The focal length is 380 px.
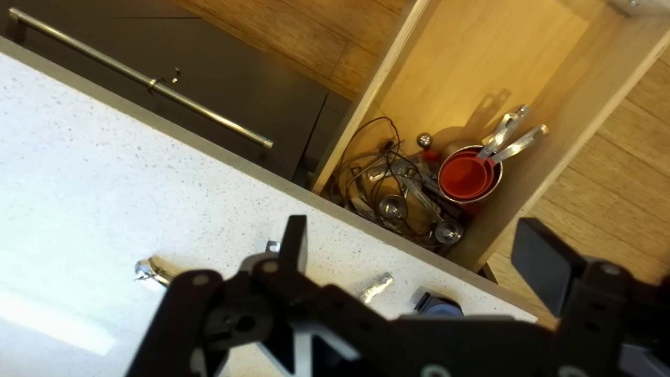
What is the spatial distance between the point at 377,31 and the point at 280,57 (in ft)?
1.067

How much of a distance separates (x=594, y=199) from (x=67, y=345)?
1531mm

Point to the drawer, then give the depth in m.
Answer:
(217, 94), 0.635 m

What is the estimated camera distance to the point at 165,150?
0.425m

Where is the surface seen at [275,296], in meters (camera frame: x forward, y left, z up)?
(0.103, 0.017, -0.028)

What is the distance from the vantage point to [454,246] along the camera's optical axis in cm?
62.3

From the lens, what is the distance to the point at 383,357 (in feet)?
0.238

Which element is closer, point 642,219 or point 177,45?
point 177,45

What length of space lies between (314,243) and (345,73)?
3.072 ft

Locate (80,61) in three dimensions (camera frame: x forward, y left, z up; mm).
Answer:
(457, 307, 153)

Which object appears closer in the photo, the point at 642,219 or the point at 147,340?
the point at 147,340

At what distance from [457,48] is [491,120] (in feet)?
0.370

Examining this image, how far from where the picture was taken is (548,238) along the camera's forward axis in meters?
0.137

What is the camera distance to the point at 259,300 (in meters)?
0.111

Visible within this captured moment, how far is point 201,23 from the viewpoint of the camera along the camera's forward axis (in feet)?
3.684

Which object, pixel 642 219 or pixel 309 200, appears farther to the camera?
pixel 642 219

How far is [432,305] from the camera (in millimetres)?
478

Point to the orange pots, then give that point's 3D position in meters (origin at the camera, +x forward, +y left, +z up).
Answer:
(466, 175), at (0.549, -0.183, 0.020)

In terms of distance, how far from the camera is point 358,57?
4.145ft
